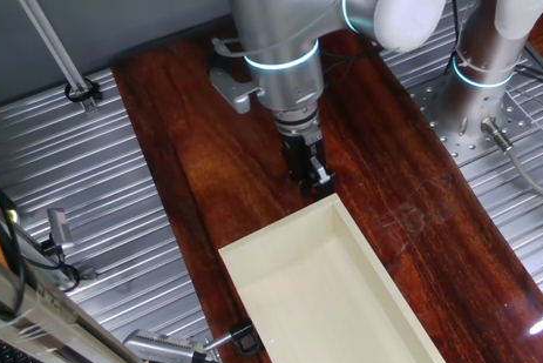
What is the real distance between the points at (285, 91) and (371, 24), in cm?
15.3
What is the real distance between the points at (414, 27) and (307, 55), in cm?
14.8
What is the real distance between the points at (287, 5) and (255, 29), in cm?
5.1
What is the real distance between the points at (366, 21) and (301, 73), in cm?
11.9
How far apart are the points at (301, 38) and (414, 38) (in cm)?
14.2
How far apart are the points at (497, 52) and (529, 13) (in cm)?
9.4
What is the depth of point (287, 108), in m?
0.743
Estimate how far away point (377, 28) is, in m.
0.629
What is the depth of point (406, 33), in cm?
63.2
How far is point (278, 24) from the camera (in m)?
0.650
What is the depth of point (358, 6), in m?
0.638
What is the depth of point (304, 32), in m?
0.677
